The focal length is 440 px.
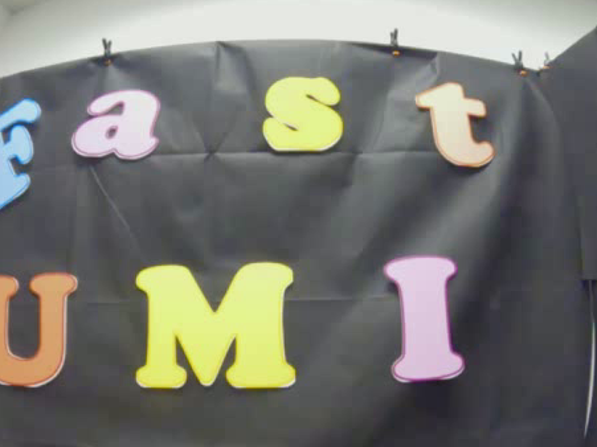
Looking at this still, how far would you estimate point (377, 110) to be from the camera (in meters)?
1.139

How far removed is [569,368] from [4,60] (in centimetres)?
221.7

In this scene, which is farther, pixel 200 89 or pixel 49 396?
pixel 200 89

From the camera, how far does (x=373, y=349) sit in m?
0.898

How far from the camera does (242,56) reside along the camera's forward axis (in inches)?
46.47

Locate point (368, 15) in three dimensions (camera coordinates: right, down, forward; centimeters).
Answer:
(24.1, -83.0, 129.2)

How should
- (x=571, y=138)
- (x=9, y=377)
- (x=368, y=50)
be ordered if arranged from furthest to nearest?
(x=368, y=50), (x=571, y=138), (x=9, y=377)

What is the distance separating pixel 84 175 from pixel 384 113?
0.815m

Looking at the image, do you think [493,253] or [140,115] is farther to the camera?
[140,115]

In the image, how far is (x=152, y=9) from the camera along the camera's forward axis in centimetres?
132.8

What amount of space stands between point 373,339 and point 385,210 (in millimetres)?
347

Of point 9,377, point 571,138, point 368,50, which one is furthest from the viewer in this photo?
point 368,50

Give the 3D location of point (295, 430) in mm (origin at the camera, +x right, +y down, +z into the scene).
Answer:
(-2, 506, 828)

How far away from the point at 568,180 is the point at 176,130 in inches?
42.47

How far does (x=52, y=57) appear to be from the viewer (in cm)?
126.6

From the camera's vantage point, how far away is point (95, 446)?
2.564ft

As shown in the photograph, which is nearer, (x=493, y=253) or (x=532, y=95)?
(x=493, y=253)

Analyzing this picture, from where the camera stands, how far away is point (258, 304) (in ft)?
3.103

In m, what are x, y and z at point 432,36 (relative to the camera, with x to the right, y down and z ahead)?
(0.438, -0.736, 1.254)

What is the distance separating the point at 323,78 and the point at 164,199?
1.918 ft

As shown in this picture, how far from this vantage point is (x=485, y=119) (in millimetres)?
1136

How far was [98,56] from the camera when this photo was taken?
1.150 metres

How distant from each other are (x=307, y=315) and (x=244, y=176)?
411 mm
